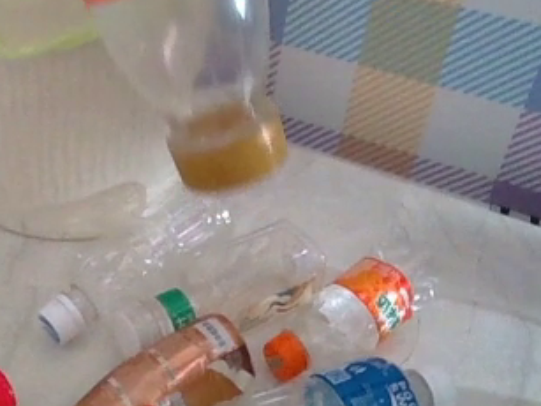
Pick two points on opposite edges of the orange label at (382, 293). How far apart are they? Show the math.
Physical span ~ 5.2 cm
Endpoints: (357, 263), (405, 320)
Apparent span = sqrt((405 - 357)**2 + (320 - 263)**2) = 75 px
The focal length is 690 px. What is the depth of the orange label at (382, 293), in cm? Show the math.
Depth = focal length * physical span / apparent span = 690 * 5.2 / 75 = 47.8 cm
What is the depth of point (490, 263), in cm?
61.2
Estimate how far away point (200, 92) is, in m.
0.216
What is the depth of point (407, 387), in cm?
41.5
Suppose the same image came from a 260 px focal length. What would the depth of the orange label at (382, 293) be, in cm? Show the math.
Depth = focal length * physical span / apparent span = 260 * 5.2 / 75 = 18.0 cm
